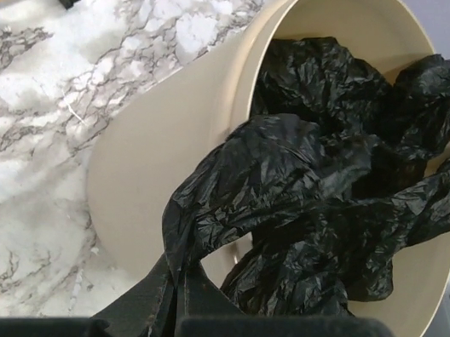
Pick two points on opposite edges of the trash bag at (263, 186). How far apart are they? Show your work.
Real size: about 3.9 cm
Endpoints: (235, 131), (283, 223)
Size in the image = sqrt((283 - 235)^2 + (223 - 131)^2) = 104 px
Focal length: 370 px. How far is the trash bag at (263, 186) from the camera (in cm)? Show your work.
Depth = focal length * real size / size in the image = 370 * 3.9 / 104 = 13.9 cm
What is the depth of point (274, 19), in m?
0.167
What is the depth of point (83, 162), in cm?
36.4
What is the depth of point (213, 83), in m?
0.180
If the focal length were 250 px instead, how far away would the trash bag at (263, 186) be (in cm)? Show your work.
Depth = focal length * real size / size in the image = 250 * 3.9 / 104 = 9.4 cm
